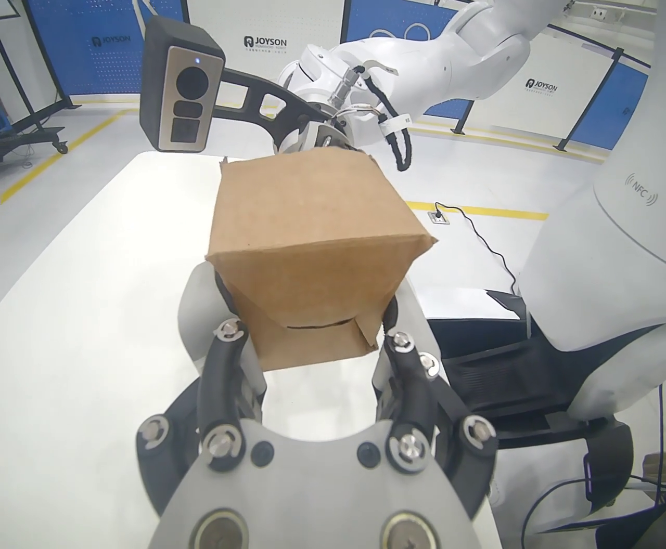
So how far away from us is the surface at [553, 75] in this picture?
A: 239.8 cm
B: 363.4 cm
A

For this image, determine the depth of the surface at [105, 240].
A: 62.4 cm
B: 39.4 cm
B

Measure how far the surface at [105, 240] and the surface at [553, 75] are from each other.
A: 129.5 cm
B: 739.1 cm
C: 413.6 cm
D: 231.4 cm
C

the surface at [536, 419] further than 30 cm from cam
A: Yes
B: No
A

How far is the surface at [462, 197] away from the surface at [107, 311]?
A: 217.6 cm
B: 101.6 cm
A

